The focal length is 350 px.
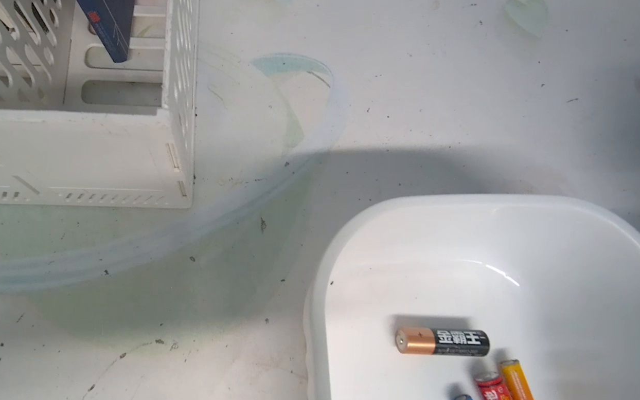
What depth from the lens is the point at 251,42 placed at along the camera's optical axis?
0.245 metres

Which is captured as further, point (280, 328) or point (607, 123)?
point (607, 123)

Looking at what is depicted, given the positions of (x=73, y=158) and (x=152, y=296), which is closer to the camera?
(x=73, y=158)

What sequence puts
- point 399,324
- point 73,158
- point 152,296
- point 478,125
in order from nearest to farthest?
1. point 73,158
2. point 152,296
3. point 399,324
4. point 478,125

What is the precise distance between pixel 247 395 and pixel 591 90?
31.0 centimetres

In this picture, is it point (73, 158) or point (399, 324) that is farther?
point (399, 324)

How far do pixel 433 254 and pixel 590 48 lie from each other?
7.98 inches

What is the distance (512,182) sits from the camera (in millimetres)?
263

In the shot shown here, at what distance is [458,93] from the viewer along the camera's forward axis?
0.275 meters

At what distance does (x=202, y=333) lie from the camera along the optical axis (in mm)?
183

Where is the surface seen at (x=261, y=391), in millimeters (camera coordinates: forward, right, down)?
(183, -33, 100)

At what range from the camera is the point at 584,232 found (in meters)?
0.194

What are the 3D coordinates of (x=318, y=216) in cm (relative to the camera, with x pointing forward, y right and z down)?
(22.1, -0.3, 1.1)

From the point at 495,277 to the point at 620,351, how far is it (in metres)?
0.061

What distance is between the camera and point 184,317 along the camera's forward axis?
0.183 m

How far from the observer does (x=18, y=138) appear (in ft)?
0.382

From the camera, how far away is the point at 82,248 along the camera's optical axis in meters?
0.178

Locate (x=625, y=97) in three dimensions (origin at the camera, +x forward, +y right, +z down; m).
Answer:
(0.309, 0.210, -0.065)

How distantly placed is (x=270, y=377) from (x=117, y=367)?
0.283ft

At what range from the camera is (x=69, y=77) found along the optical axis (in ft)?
0.652

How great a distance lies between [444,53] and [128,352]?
0.924 ft

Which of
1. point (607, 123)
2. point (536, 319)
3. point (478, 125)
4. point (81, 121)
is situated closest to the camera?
point (81, 121)

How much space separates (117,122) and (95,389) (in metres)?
0.139
